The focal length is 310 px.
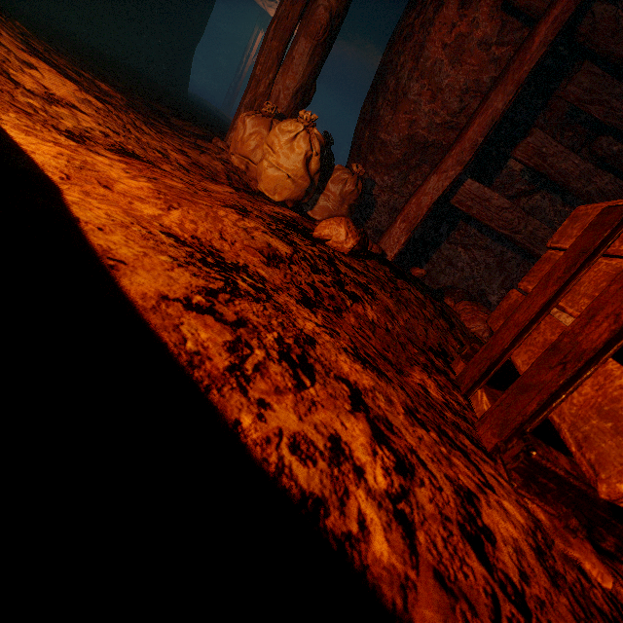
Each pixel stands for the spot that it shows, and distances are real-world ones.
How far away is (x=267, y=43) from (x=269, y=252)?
8.44 feet

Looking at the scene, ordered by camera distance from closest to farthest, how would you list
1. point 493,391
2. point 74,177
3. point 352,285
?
point 74,177
point 493,391
point 352,285

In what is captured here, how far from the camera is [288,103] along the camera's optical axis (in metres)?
2.99

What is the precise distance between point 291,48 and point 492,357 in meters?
3.22

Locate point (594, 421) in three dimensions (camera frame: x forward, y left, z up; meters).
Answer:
(0.66, -0.60, -0.23)

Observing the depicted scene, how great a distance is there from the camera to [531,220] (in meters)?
2.64

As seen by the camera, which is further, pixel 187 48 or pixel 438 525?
pixel 187 48

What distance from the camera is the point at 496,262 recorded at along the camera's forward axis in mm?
3266

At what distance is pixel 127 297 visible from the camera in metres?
0.51

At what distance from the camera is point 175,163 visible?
208 cm

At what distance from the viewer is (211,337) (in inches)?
21.4

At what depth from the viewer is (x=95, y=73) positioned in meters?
3.48

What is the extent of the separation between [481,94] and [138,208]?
129 inches

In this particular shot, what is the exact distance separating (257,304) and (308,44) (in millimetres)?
3099

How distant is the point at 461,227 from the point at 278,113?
86.1 inches

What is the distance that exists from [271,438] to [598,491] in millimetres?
625

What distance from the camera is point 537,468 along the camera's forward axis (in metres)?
0.71

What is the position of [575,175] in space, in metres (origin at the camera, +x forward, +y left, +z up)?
(2.49, -2.12, 1.09)

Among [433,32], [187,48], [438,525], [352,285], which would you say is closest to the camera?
[438,525]

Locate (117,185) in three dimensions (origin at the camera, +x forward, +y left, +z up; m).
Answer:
(1.17, 0.73, 0.47)

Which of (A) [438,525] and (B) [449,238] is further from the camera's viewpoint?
(B) [449,238]

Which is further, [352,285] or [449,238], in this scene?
[449,238]

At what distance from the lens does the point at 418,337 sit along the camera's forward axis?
1563mm
